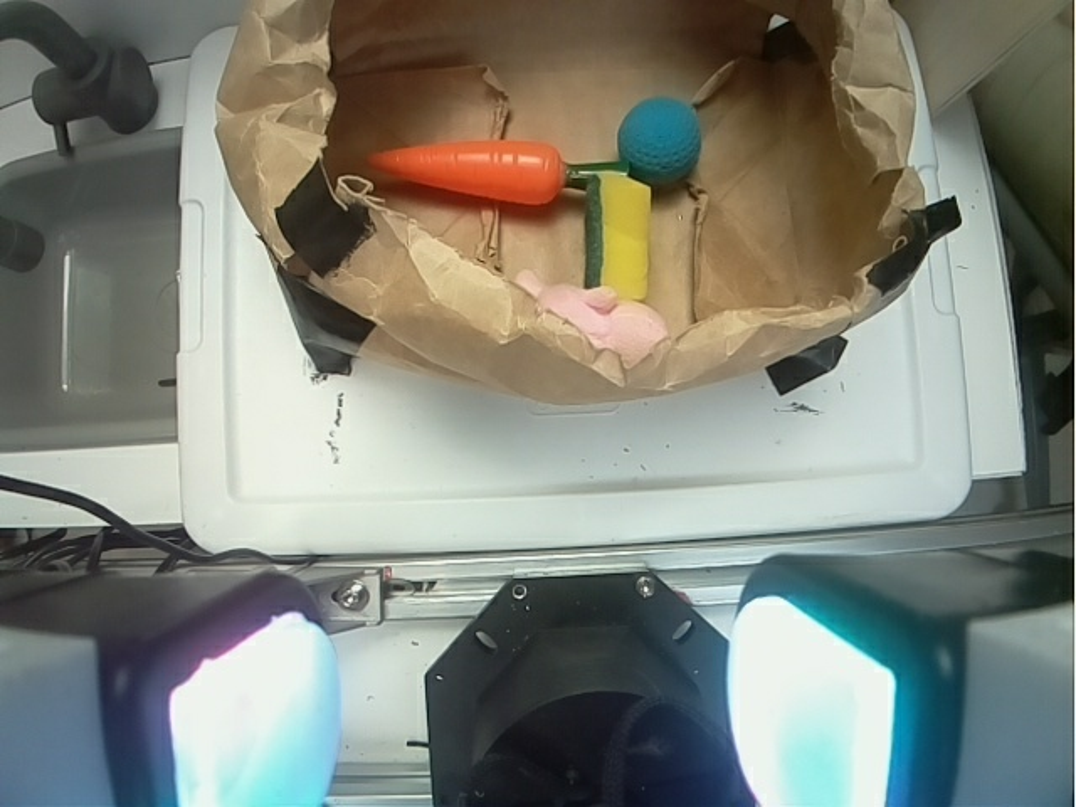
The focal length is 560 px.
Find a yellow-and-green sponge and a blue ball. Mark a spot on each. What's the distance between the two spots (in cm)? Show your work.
Yellow-and-green sponge: at (616, 234), depth ≈ 25.6 cm
Blue ball: at (659, 137), depth ≈ 25.6 cm
Offset across the image ≈ 5.2 cm
Depth offset = 25.6 − 25.6 = 0.0 cm
Straight-line distance = √(offset across the image² + depth offset²) = √(5.2² + 0.0²) = 5.2 cm
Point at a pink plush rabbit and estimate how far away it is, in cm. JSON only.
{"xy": [590, 315], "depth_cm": 24.8}
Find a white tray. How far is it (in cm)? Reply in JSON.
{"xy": [587, 473], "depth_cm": 28.1}
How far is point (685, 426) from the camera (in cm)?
28.2
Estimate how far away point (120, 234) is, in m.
0.33
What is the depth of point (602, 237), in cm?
25.7
